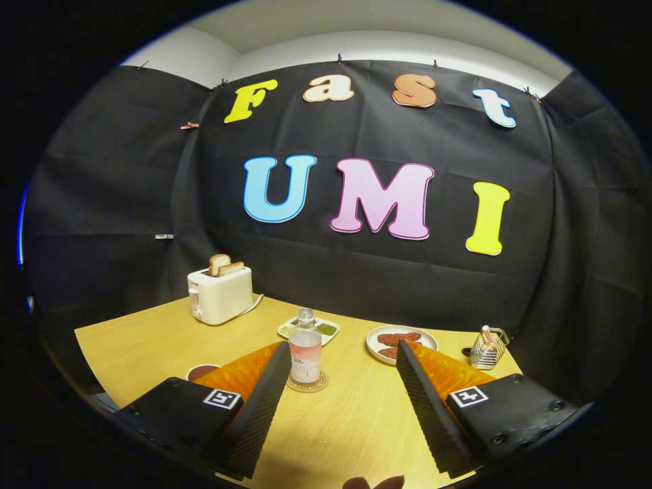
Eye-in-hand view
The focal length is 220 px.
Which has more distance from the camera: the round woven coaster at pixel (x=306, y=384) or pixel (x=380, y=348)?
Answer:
pixel (x=380, y=348)
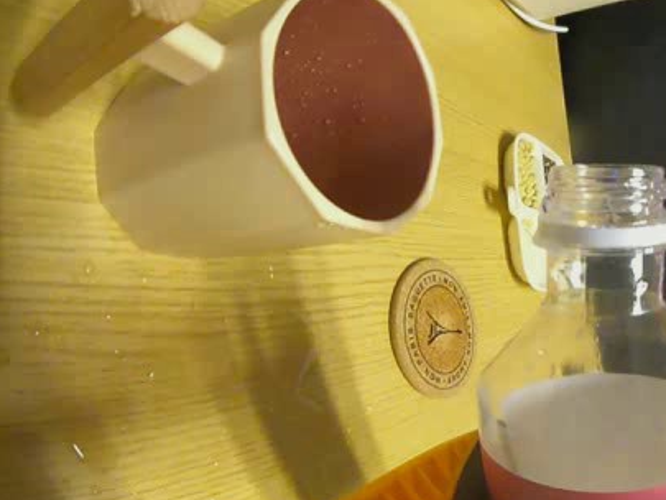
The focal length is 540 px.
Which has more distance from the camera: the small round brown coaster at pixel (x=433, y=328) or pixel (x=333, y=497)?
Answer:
small round brown coaster at pixel (x=433, y=328)
